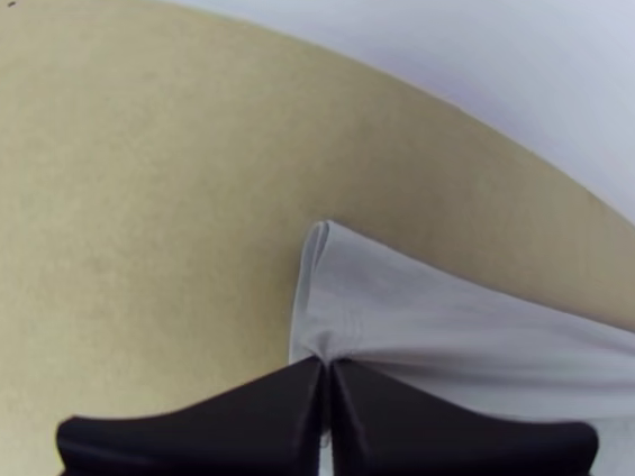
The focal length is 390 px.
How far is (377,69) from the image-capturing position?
271mm

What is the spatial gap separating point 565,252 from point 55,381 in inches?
14.08

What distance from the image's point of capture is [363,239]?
0.669 feet

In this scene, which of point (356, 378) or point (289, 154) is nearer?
point (356, 378)

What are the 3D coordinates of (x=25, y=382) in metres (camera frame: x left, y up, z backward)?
(0.122, -0.057, -0.119)

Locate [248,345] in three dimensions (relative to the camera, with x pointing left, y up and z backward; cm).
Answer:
(3.0, -4.6, -16.2)

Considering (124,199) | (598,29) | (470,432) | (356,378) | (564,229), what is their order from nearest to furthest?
(470,432), (356,378), (124,199), (598,29), (564,229)

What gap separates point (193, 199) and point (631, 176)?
0.444 meters

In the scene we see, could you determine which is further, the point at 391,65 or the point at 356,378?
the point at 391,65

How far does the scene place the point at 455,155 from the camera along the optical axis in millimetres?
264

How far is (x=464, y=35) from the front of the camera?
9.50 inches

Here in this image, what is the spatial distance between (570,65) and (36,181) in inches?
14.28

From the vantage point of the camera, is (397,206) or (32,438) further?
(397,206)

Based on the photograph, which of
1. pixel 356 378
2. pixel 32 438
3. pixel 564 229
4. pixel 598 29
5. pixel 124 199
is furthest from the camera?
pixel 564 229

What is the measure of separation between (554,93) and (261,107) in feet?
0.795

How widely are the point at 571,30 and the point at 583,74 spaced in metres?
0.048

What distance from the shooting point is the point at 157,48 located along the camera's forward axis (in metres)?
0.205

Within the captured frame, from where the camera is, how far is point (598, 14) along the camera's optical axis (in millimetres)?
189

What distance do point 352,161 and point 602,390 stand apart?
0.283 m

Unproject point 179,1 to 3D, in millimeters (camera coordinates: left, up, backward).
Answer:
(99, 171, -228)

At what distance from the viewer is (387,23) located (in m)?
0.243

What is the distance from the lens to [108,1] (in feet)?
0.677

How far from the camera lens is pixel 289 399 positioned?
0.067 metres
